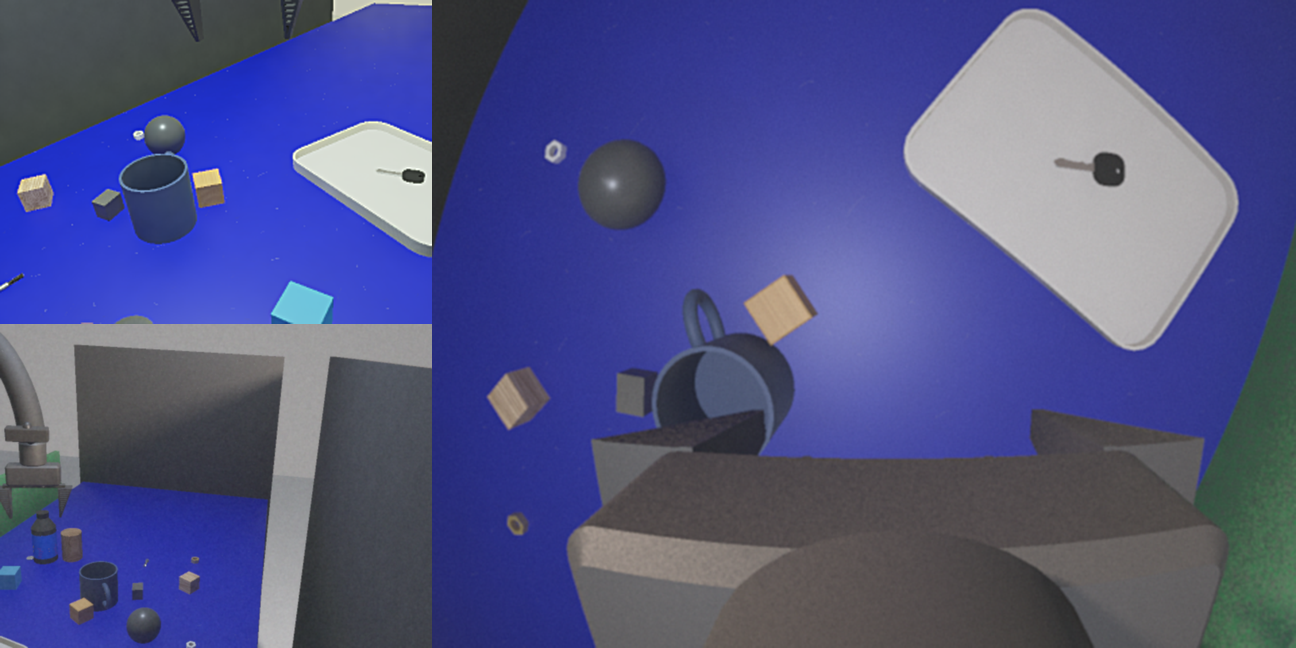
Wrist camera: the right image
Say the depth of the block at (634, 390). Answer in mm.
366 mm.
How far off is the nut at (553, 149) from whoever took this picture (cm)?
37.3 cm.
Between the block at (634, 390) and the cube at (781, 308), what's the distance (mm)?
132 mm.
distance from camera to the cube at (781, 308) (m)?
0.347 m.
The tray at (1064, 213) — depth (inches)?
14.3 in.
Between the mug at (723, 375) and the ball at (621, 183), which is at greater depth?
The mug.
